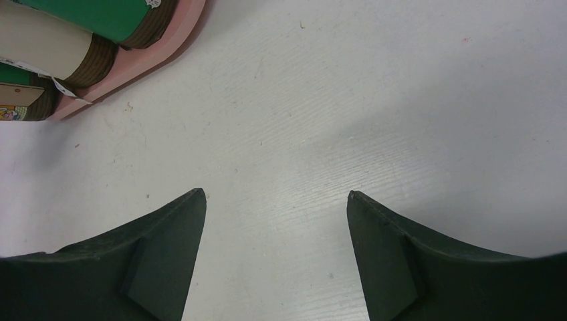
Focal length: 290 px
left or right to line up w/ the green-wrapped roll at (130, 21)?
Left.
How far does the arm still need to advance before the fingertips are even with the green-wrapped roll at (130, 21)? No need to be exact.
0.22 m.
